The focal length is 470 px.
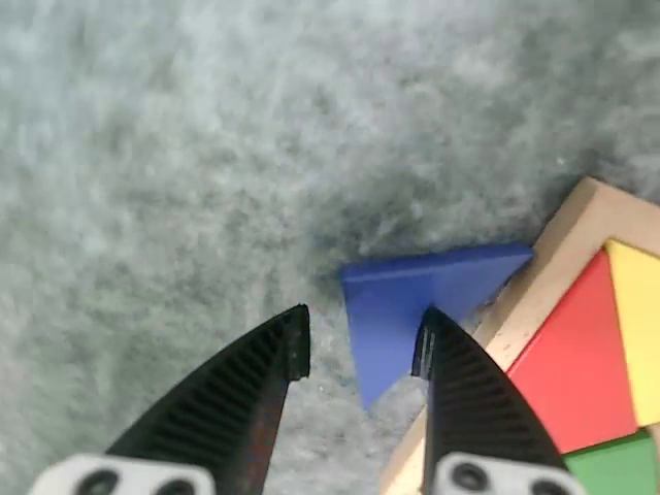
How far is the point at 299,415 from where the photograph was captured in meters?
0.161

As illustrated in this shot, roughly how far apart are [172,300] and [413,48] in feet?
0.311

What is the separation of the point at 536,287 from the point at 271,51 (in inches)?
3.32

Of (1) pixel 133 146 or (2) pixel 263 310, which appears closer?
(1) pixel 133 146

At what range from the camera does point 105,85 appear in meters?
0.109

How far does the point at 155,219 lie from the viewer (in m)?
0.126

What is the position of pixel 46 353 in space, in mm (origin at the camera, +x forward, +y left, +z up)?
(152, 90, -36)

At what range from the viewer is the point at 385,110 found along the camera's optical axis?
0.359 ft

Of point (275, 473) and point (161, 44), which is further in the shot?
point (275, 473)

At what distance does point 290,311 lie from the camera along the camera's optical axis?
0.390 ft

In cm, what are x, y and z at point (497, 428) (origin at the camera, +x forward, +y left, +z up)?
(8.5, -3.1, -3.4)

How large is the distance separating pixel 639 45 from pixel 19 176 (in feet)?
0.494

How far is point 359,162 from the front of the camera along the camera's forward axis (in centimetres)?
11.6

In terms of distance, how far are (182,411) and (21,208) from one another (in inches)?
3.07

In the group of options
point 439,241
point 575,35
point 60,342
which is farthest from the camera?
point 60,342

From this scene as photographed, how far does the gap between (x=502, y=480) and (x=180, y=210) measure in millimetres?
95

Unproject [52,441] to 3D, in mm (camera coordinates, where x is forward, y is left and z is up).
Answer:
(173, 100, -74)

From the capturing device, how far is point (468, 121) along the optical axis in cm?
10.9

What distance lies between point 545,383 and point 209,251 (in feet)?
0.326

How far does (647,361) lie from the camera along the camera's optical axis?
124 mm

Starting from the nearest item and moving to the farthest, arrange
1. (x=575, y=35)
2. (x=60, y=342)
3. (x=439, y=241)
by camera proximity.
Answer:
1. (x=575, y=35)
2. (x=439, y=241)
3. (x=60, y=342)

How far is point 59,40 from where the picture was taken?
105 mm

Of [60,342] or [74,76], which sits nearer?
[74,76]
